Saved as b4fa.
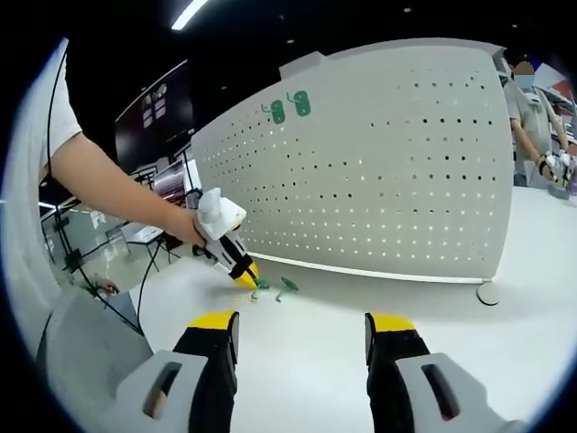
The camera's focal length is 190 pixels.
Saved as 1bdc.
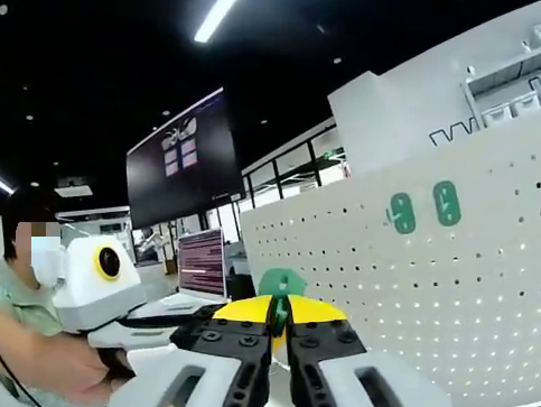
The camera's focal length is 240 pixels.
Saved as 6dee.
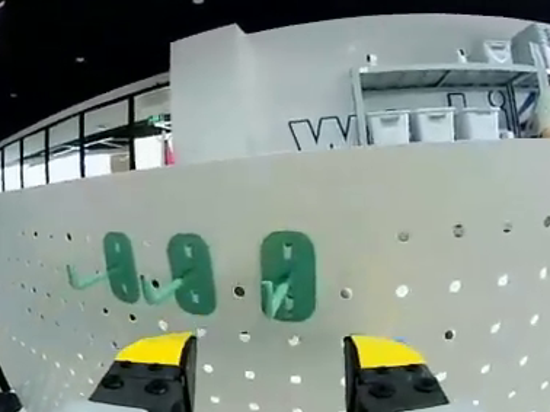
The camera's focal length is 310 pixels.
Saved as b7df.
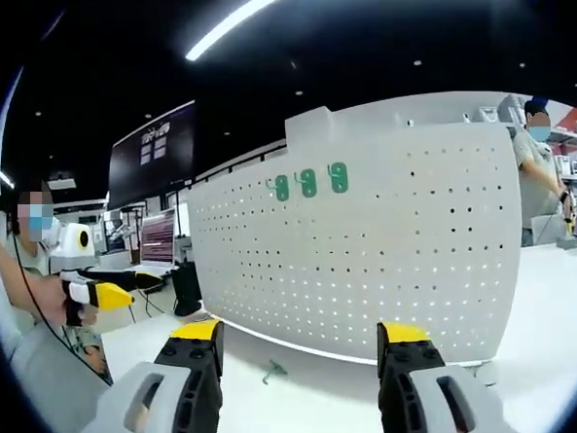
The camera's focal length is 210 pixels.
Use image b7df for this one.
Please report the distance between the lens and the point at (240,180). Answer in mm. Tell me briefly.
Roughly 406 mm from the viewpoint.
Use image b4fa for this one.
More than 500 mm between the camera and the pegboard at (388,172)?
No.
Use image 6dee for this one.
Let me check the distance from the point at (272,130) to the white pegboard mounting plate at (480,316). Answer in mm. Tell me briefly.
2623 mm or so.
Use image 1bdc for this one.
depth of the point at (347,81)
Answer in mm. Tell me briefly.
Roughly 2755 mm from the viewpoint.
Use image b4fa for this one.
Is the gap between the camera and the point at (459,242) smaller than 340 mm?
Yes.
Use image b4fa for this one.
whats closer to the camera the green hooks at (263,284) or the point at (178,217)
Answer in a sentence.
The point at (178,217) is nearer.
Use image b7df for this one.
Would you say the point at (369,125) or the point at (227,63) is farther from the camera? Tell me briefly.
Looks like the point at (369,125).
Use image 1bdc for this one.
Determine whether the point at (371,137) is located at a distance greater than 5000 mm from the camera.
No.
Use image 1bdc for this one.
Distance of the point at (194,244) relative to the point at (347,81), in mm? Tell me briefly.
About 2916 mm apart.
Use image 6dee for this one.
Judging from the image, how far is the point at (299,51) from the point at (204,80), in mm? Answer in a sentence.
I get 908 mm.
